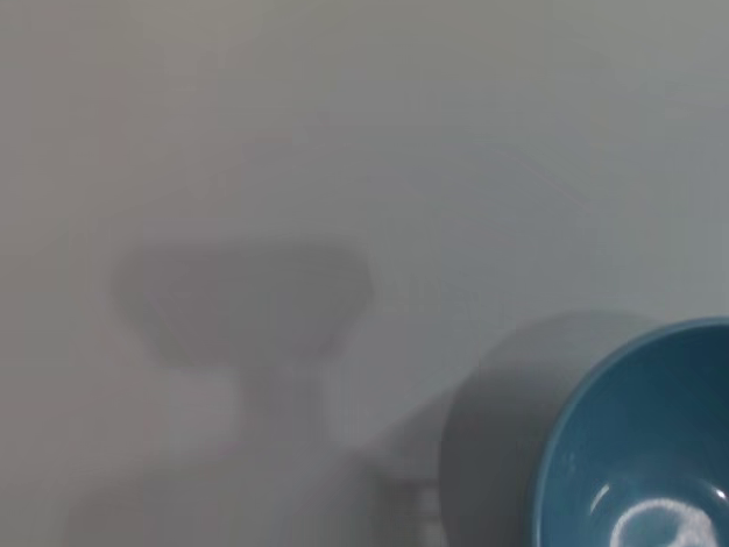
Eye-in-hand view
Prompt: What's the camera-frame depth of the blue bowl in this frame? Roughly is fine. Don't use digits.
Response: twenty-five centimetres

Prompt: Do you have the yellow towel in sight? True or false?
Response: false

